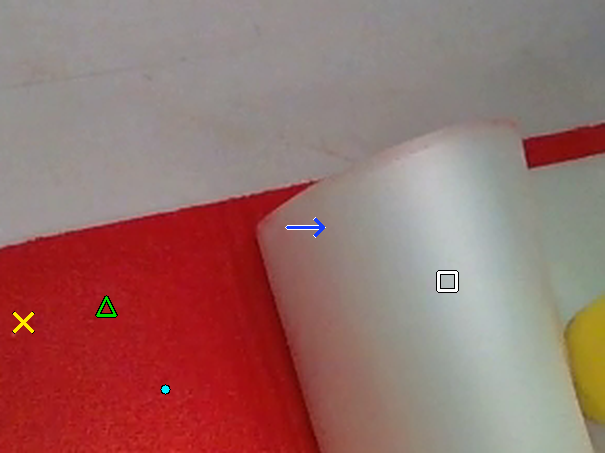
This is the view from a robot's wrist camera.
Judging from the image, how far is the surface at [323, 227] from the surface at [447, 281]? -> 1.8 cm
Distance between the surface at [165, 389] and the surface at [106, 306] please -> 1.4 cm
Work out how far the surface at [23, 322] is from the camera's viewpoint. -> 10.7 cm
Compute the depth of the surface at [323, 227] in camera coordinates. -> 10.8 cm
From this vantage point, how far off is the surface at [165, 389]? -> 11.1 cm
